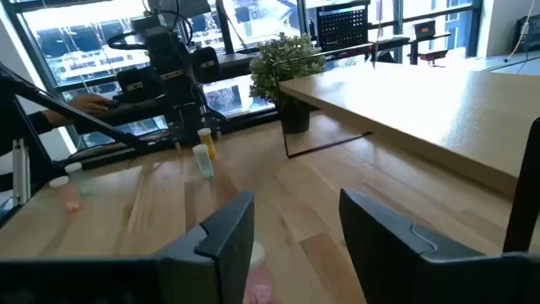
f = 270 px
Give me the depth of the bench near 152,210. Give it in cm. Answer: 44.6
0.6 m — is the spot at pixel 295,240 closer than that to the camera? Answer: yes
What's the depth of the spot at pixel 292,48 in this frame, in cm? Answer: 56.2
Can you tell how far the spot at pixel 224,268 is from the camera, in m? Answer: 0.062
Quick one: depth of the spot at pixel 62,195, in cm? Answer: 49.6
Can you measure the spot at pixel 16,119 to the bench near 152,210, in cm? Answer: 40.0
